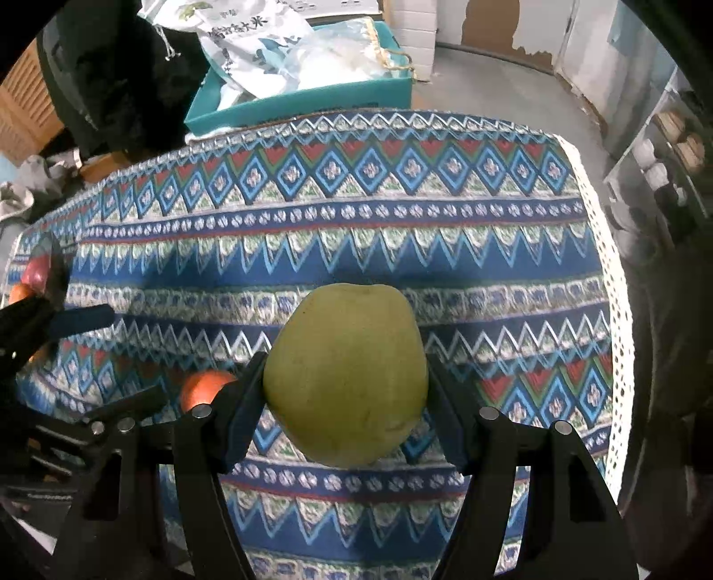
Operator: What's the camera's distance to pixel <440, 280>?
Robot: Around 19.6cm
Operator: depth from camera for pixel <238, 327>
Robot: Around 20.4cm
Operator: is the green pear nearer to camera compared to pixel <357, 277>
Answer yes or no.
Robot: Yes
